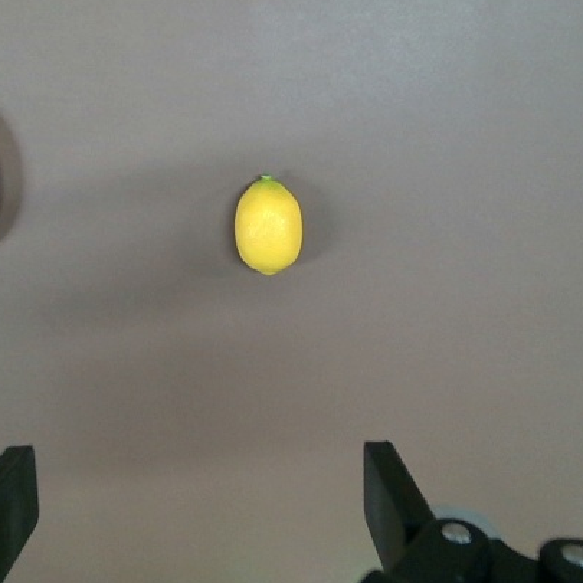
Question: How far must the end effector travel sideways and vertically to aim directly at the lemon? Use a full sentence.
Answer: The gripper is lined up with the lemon once it moves 40 millimetres right and 49 millimetres up.

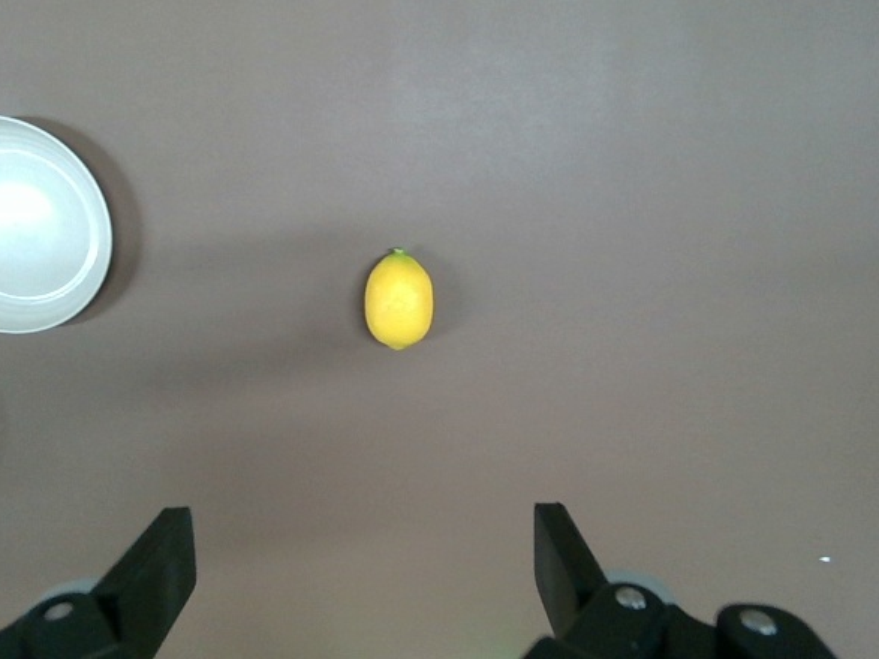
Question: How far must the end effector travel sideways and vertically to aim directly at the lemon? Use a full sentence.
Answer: The gripper is lined up with the lemon once it moves 9 millimetres right and 19 millimetres up.

